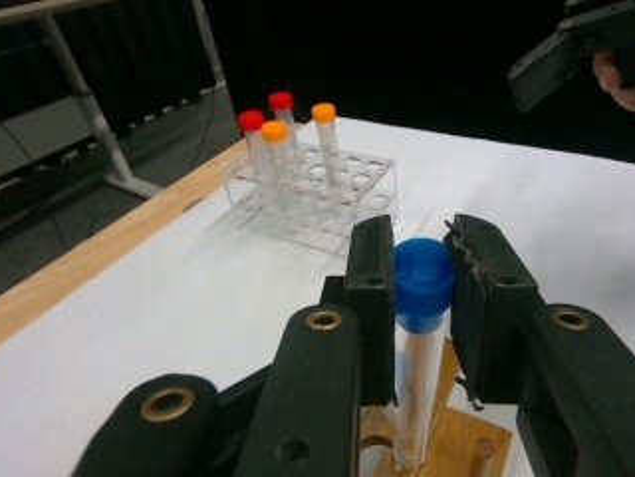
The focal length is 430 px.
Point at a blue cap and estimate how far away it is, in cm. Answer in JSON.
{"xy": [423, 261], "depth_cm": 9.2}
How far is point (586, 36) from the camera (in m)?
0.23
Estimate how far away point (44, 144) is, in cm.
150.9
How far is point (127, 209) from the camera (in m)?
1.66
